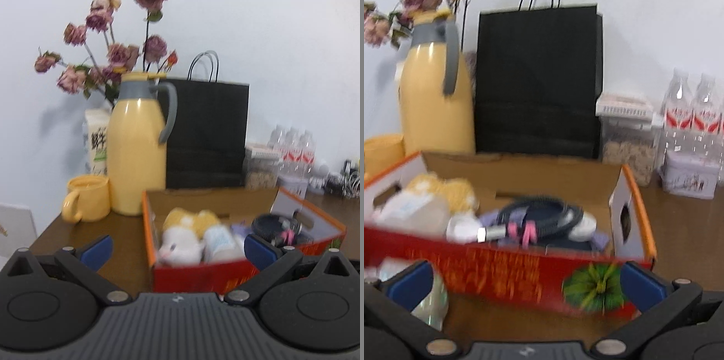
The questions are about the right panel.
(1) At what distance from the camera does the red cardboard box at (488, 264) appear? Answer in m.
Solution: About 0.219 meters.
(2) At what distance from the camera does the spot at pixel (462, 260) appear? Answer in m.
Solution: About 0.222 meters.
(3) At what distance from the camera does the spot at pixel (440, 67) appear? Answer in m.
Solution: About 0.436 meters.
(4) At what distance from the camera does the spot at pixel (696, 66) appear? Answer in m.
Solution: About 0.518 meters.
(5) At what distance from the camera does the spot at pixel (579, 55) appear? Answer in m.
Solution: About 0.481 meters.
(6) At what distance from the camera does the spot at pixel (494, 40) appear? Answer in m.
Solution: About 0.530 meters.
